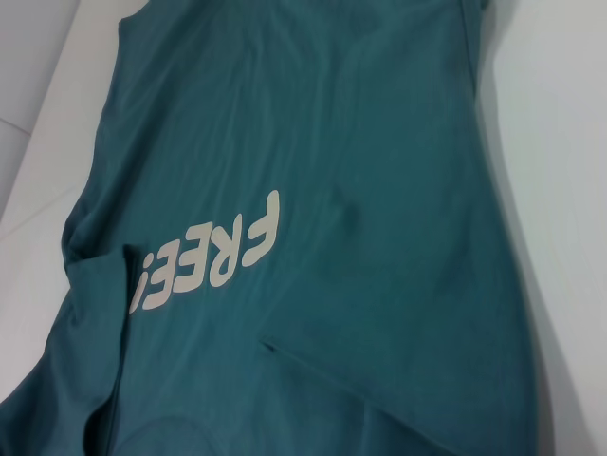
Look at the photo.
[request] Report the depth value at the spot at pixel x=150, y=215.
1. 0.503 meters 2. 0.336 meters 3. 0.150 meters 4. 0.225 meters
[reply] 1
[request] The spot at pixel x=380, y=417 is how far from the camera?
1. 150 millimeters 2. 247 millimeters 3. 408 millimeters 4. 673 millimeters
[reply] 2
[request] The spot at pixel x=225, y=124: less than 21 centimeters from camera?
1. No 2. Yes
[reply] 1
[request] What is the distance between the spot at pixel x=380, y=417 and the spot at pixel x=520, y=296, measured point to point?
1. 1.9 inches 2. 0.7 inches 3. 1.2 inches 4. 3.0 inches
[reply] 4
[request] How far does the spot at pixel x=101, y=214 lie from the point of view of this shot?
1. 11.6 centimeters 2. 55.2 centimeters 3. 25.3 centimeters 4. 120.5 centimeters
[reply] 2
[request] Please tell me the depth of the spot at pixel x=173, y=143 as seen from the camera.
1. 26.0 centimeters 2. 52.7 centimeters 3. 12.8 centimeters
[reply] 2
